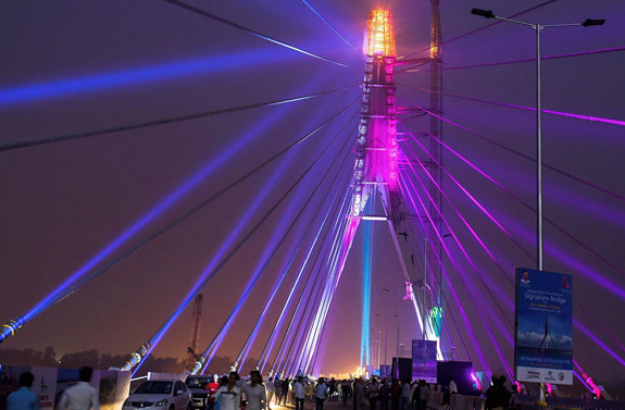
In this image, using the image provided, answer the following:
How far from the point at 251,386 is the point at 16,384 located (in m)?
8.31

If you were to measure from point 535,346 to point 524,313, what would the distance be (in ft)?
3.38

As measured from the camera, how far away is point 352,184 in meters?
52.0

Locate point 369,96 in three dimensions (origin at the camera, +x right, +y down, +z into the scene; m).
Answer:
(3.40, -6.52, 46.82)

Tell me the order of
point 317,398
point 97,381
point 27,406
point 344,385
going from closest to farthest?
point 27,406 → point 97,381 → point 317,398 → point 344,385

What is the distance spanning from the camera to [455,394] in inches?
1770

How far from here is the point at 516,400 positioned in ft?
90.6

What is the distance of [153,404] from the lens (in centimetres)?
2902

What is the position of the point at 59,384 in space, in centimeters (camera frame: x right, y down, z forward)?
(-781, 555, 2520)

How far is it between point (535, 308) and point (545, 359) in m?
1.57

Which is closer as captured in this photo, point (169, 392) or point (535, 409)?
point (535, 409)

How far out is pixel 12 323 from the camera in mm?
22085

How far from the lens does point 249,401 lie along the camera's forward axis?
56.1 ft

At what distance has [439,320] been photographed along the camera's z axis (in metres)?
62.1

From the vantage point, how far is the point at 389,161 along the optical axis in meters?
48.9

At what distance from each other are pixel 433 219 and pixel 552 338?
28607mm

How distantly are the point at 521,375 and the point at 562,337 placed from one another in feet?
6.44

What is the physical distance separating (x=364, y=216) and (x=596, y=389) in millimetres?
23403

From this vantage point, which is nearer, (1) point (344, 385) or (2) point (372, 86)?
(2) point (372, 86)

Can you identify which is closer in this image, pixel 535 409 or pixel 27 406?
pixel 27 406

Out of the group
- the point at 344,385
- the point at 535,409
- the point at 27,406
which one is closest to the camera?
the point at 27,406

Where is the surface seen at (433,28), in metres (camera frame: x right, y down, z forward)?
(9.77, -14.27, 62.75)

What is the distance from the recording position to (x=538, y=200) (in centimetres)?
2680
